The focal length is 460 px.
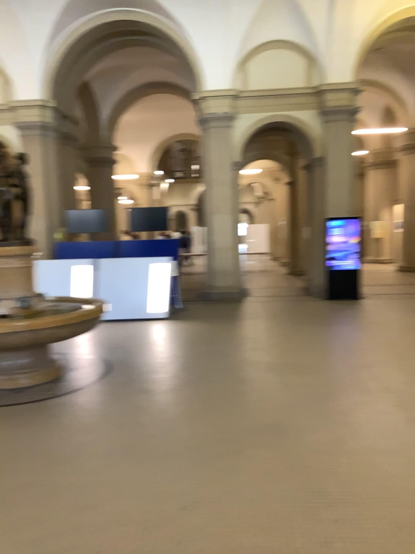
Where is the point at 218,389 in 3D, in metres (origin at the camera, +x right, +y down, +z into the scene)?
(0.12, 1.18, 4.61)

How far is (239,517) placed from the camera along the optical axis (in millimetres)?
2570

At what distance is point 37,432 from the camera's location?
3.74 meters

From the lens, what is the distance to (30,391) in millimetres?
4602

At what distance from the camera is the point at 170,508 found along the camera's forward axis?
2.67 metres

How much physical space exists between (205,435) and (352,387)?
68.5 inches

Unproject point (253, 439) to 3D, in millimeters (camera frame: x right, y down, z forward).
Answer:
(350, 1273, 3502)

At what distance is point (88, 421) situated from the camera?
3.91 meters

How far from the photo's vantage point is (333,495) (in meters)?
2.74

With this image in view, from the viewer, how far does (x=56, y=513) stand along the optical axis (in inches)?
105

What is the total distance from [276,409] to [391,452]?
1.07 metres

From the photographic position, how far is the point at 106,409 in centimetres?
418

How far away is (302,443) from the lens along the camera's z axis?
3.41 meters

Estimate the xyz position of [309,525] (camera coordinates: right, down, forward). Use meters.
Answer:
(0.55, 1.36, 2.47)
